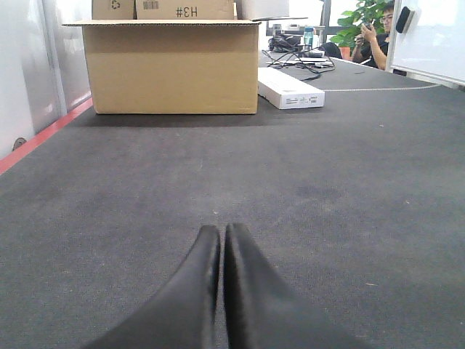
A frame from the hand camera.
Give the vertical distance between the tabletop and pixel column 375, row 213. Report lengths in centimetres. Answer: 0.0
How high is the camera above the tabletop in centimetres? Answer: 25.1
